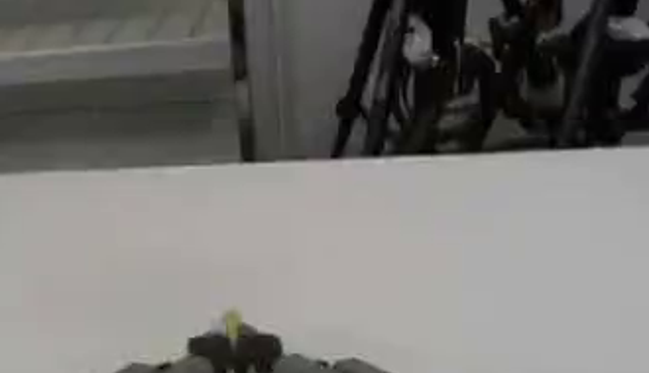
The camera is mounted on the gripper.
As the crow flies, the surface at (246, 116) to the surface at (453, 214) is 44.8 centimeters.
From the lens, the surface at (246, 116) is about 73.6 centimeters away.
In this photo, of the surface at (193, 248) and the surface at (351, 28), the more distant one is the surface at (351, 28).
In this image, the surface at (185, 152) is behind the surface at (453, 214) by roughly 91.0 centimeters.
